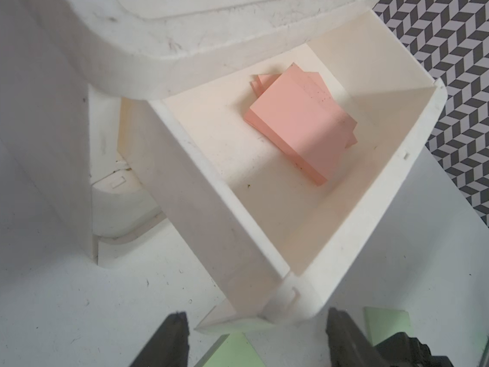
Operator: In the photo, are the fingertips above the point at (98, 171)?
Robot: no
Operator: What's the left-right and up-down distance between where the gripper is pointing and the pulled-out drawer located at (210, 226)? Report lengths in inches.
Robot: left 0.6in, then up 0.3in
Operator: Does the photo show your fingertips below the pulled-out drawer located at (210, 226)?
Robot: yes
